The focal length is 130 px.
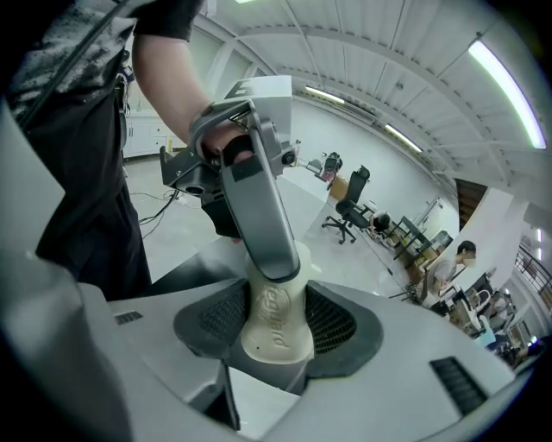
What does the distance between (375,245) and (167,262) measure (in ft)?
11.51

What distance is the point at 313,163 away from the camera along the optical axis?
4270 millimetres

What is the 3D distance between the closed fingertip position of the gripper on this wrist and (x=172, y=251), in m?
1.16

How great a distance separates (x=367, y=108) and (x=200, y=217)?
4.89m

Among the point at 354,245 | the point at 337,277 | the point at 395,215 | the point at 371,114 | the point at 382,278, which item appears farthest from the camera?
the point at 395,215

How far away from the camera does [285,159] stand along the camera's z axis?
0.14 metres

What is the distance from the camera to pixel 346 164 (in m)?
4.20

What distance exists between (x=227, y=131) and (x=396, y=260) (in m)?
3.78

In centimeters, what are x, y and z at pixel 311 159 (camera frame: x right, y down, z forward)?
(128.5, -216.8, 465.2)

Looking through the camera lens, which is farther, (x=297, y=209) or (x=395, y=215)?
(x=395, y=215)

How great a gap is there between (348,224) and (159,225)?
2580 millimetres

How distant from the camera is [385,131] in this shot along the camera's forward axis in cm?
308.6

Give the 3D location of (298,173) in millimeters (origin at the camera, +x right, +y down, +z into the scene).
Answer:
(336, -682, 2029)

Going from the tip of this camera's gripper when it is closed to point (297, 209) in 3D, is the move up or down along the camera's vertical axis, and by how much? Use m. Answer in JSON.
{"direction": "up", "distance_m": 0.141}

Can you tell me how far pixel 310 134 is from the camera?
171.19 inches

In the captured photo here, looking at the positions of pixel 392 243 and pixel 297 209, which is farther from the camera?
pixel 392 243

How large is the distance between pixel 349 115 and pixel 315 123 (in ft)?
4.17

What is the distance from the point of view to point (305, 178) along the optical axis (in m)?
1.99

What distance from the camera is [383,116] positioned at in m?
2.53

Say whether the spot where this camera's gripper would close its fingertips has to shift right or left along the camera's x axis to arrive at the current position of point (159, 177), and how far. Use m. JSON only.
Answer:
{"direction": "left", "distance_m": 1.661}

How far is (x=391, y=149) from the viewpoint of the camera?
3.35 m

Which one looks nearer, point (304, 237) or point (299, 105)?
point (304, 237)

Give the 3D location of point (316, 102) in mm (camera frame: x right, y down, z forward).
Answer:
(1376, -4024, 3646)

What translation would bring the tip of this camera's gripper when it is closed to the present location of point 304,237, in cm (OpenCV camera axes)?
(38.2, 24.4, 167.5)

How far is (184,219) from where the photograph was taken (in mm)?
1139

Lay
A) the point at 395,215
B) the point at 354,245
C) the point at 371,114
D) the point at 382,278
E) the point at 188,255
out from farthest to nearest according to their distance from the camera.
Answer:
the point at 395,215, the point at 371,114, the point at 354,245, the point at 382,278, the point at 188,255

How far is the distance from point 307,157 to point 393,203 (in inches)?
143.45
